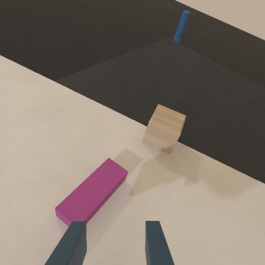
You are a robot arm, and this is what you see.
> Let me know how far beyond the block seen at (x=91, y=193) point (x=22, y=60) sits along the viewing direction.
164.5 cm
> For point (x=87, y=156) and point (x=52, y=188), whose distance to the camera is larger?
Point (x=87, y=156)
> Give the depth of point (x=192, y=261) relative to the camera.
17.6 cm
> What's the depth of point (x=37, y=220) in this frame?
17.3 cm
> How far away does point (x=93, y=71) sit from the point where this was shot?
33.9 cm
